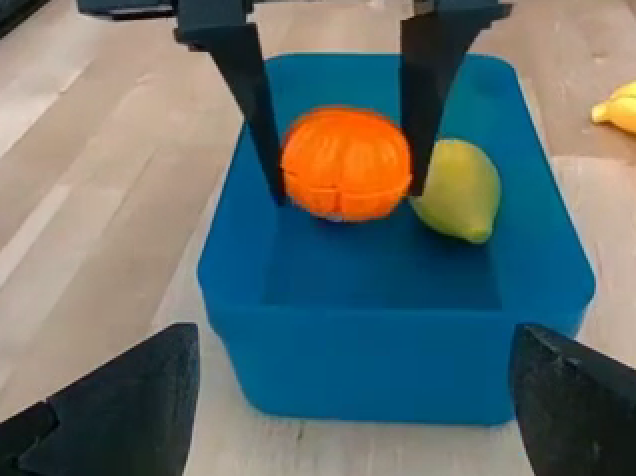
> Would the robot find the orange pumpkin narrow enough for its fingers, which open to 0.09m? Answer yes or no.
yes
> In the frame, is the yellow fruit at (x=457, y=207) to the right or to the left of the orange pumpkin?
right
